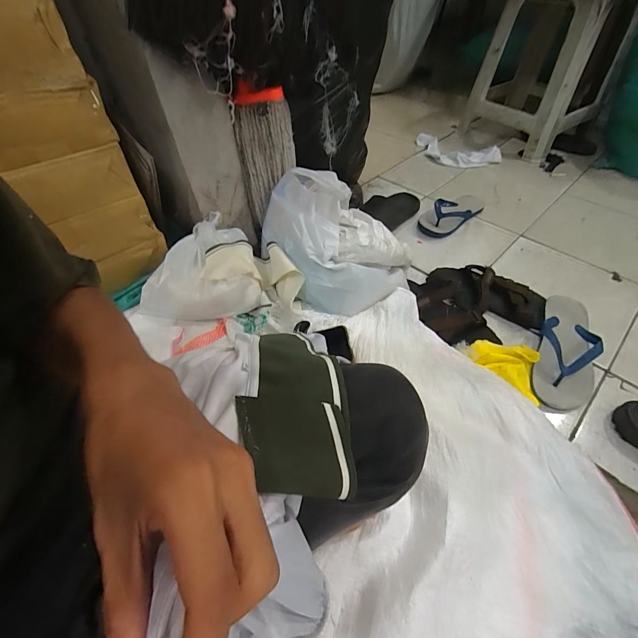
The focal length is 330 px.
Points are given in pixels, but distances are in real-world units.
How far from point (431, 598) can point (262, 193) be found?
27.93 inches

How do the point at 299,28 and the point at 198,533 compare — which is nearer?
the point at 198,533

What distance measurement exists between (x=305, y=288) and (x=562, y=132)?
1115 mm

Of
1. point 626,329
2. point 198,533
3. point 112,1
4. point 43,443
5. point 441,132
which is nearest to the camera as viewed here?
point 198,533

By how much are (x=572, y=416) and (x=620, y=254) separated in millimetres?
495

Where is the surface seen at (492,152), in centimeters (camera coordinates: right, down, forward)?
(58.7, -56.4, 110.7)

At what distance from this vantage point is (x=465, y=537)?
367mm

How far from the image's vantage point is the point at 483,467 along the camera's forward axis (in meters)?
0.433

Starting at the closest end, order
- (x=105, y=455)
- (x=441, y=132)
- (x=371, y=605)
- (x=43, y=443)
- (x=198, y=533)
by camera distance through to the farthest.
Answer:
(x=198, y=533) → (x=105, y=455) → (x=43, y=443) → (x=371, y=605) → (x=441, y=132)

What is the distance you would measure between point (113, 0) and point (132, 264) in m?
0.380

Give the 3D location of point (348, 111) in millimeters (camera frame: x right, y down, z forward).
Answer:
(59, -407, 642)

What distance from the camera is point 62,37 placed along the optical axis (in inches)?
16.31

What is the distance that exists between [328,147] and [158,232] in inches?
15.76

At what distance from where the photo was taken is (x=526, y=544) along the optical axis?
383mm

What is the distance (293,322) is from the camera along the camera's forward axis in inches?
22.70

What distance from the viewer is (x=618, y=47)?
39.97 inches

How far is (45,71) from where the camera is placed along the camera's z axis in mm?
417

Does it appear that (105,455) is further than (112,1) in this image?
No

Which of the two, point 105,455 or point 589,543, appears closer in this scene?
point 105,455

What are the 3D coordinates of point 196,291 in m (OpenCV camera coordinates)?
(-0.209, -0.047, 0.557)

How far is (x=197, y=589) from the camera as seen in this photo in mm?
123

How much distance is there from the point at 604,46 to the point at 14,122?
1.495 m

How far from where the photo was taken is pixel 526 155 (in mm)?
1113
